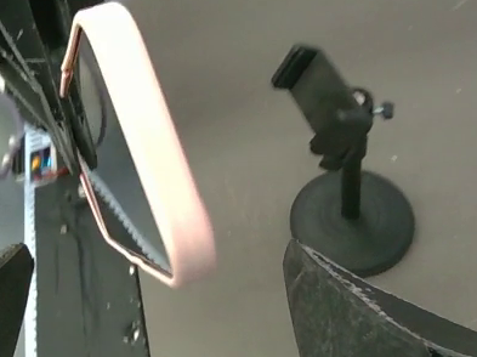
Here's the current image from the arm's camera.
- If the gripper were to line up with the pink case seen at 109,27, would it shift left or right?
- I'd say left.
- Does aligning the hand with the phone stand seen at 352,215 involve moving right? Answer yes or no.
- yes
- how far forward along the gripper's axis is the phone stand seen at 352,215 relative to the finger tips
No need to be exact.
- Estimated 18 centimeters.
- From this vantage point, how far off is the pink case seen at 109,27? No need to be exact.
- The pink case seen at 109,27 sits about 11 centimeters away.
